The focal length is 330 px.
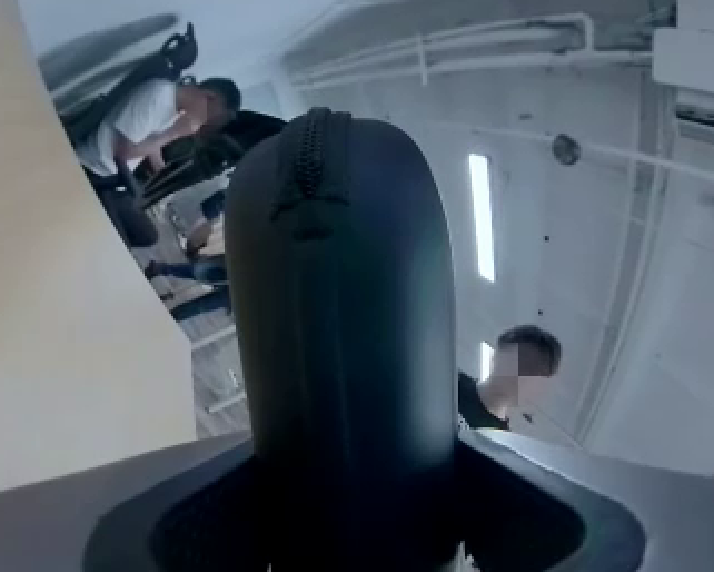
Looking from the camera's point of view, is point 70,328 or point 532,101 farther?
point 532,101

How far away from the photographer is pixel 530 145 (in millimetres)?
2738

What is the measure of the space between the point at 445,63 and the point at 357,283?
2.636m

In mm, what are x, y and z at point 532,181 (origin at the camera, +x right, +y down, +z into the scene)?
(1690, -995, 2914)

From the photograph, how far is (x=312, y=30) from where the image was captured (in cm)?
255.5

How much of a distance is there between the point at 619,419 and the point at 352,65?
183.15 inches

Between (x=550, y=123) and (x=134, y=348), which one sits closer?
(x=134, y=348)

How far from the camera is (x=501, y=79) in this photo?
2650 mm

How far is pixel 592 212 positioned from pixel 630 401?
1871 mm

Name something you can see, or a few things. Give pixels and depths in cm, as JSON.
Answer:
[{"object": "case", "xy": [336, 346], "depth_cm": 7.9}]

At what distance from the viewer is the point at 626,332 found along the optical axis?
2.410 metres

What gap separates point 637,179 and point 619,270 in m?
0.786

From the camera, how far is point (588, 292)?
2823 millimetres

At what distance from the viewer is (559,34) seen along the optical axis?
131.1 cm

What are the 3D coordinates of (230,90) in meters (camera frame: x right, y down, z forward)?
(-0.575, -0.874, 1.322)

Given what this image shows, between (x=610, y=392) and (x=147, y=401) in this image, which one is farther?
(x=610, y=392)

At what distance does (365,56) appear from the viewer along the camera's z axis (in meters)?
2.846

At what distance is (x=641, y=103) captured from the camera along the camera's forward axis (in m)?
1.591
